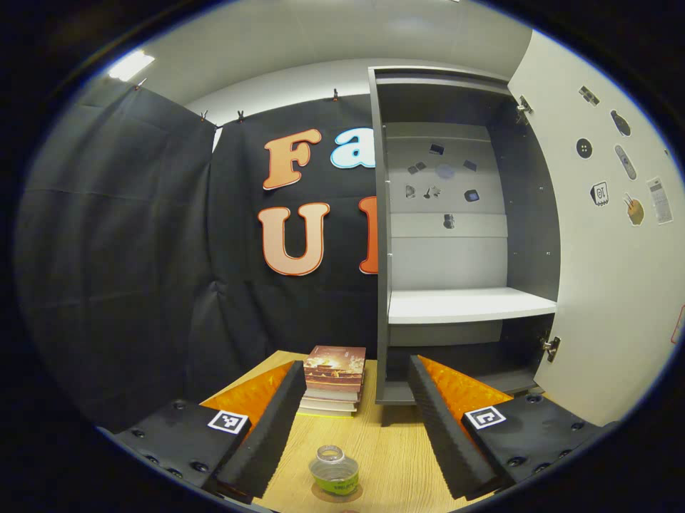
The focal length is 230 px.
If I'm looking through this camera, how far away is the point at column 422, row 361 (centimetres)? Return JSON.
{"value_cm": 13.0}
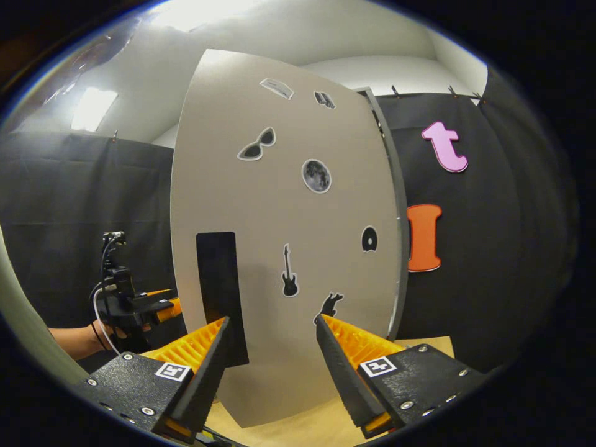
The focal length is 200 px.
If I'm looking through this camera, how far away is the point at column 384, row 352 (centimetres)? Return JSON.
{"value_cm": 7.9}
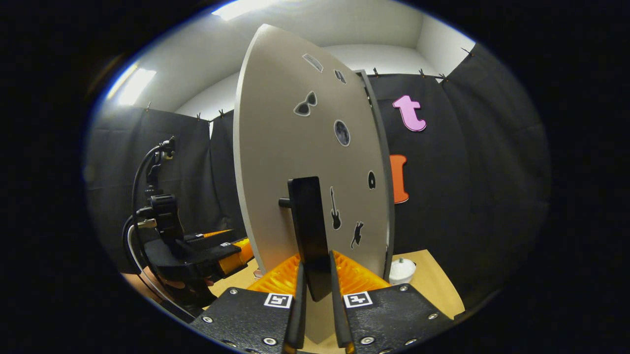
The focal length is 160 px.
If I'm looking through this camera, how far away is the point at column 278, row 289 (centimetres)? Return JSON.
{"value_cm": 7.3}
